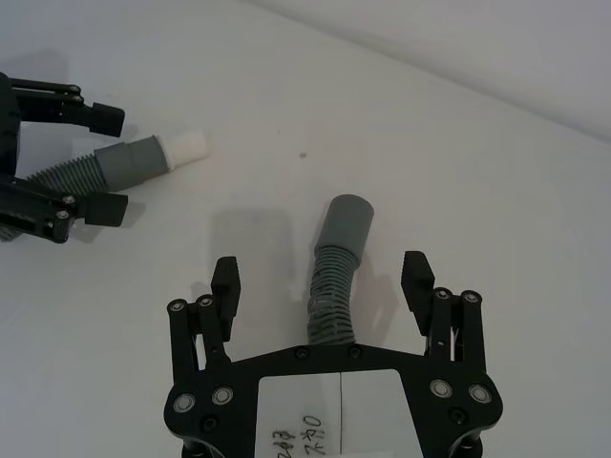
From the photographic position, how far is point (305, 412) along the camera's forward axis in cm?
10.1

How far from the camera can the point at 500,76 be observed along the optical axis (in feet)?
1.081

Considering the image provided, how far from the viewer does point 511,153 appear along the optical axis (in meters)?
0.283

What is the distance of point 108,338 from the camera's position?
185 mm

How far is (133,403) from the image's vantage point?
0.172 meters

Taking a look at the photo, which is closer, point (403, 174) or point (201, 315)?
point (201, 315)

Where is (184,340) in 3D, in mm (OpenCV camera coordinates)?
(-44, 40, 135)

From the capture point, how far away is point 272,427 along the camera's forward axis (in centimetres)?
9.8

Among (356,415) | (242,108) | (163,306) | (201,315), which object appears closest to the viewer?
(356,415)

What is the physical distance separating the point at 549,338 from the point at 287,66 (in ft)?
0.873

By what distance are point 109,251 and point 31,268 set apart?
41 millimetres

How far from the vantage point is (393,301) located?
210mm

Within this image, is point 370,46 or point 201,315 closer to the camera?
point 201,315

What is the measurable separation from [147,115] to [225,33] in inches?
4.52

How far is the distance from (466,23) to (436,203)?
17.2 centimetres

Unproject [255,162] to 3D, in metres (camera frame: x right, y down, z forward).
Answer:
(-0.035, -0.044, 0.250)

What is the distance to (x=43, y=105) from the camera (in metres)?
0.189

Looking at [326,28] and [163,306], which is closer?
[163,306]

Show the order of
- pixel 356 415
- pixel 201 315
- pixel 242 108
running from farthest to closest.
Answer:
pixel 242 108
pixel 201 315
pixel 356 415

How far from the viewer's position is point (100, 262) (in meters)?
0.205

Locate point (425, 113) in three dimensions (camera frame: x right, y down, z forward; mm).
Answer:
(93, -91, 294)

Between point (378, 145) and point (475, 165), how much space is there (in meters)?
0.072

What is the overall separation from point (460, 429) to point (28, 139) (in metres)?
0.288
